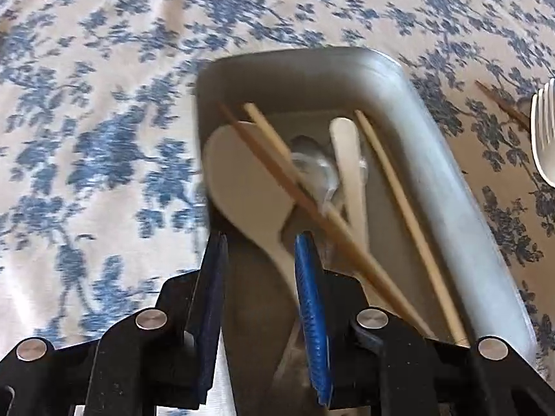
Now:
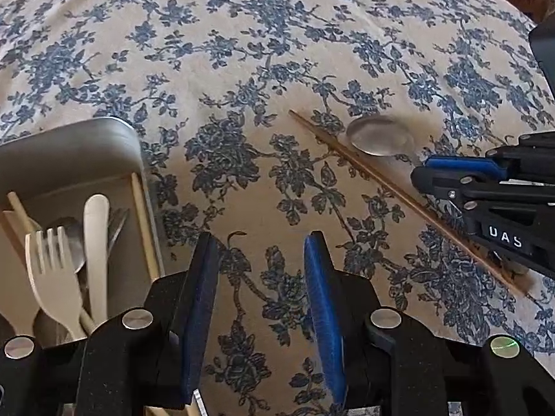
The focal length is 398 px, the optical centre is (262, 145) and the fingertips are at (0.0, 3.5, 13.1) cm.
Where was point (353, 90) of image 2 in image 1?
[515, 74]
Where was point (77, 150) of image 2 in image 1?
[315, 76]
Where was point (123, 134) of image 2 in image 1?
[373, 66]
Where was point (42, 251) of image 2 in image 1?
[294, 166]
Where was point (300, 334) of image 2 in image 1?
[515, 260]
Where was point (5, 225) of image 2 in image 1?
[245, 137]
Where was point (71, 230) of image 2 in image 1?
[311, 150]
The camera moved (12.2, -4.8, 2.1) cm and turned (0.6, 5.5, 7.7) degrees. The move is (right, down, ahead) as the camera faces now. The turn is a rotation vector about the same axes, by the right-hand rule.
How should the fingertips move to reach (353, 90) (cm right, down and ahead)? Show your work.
Same point in image 1: (515, 74)
Lens distortion: too large to triangulate
Depth ~ 31.6 cm
Right of the camera ~ 7.4 cm
Down from the camera ~ -4.5 cm
From the fingertips = (right, down, depth) - fingertips = (7.4, -4.5, 31.6) - (0.0, 3.5, 13.1) = (7.4, -8.0, 18.5) cm
Between the fingers? no
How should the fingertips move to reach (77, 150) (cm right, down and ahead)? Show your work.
Same point in image 1: (315, 76)
Lens distortion: too large to triangulate
Depth ~ 22.6 cm
Right of the camera ~ -11.4 cm
Down from the camera ~ 0.3 cm
From the fingertips = (right, down, depth) - fingertips = (-11.4, 0.3, 22.6) - (0.0, 3.5, 13.1) = (-11.4, -3.2, 9.5) cm
Between the fingers? no
